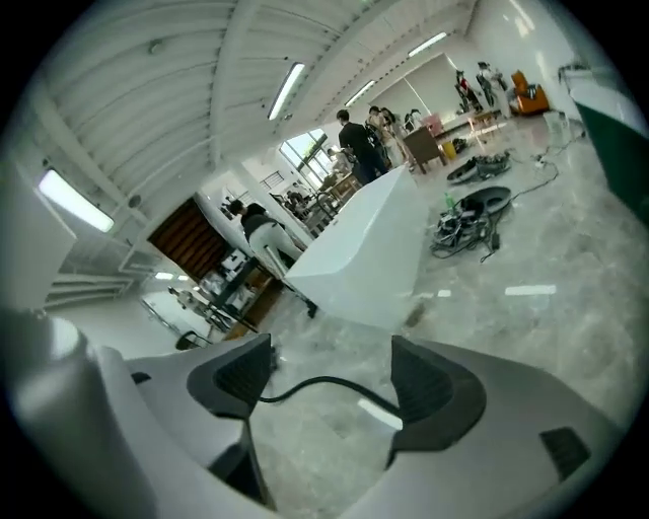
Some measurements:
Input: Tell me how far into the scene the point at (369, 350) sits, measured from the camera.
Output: 0.884 meters
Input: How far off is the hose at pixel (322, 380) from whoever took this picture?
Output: 0.918 meters
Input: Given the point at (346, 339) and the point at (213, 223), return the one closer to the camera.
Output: the point at (346, 339)
